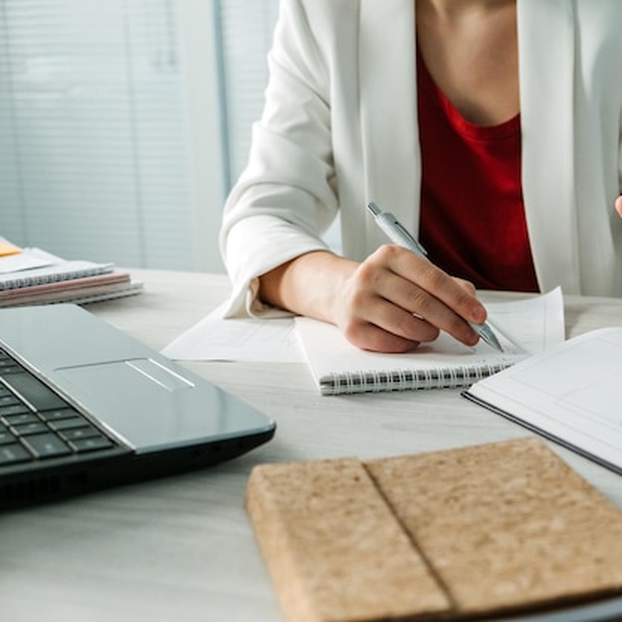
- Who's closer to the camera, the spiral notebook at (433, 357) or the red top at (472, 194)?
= spiral notebook
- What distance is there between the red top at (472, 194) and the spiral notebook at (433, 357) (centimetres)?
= 46.9
